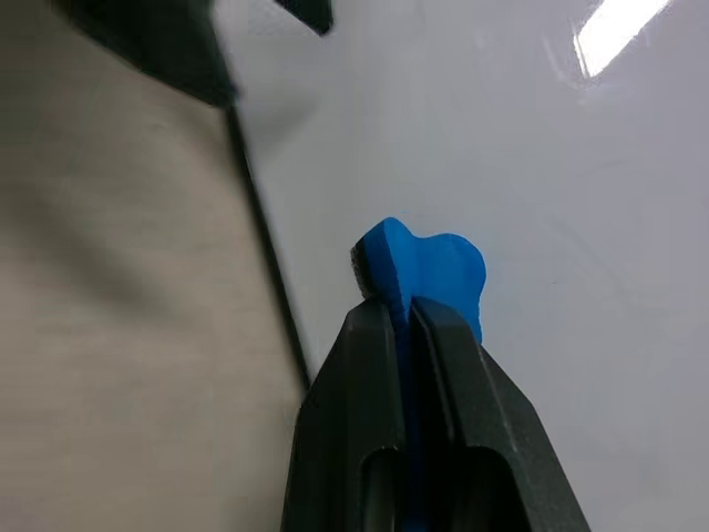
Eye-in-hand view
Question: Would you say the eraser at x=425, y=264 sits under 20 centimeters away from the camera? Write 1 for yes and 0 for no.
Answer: 1

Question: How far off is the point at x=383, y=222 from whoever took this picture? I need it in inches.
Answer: Depth: 4.3 inches.

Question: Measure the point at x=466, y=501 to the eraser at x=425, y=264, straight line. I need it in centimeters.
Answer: roughly 6.1 centimeters

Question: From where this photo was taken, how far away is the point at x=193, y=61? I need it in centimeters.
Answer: Looks like 9.3 centimeters.

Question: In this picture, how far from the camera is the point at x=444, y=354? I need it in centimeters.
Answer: 7.0 centimeters from the camera.

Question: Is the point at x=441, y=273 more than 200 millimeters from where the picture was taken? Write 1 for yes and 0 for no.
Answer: 0

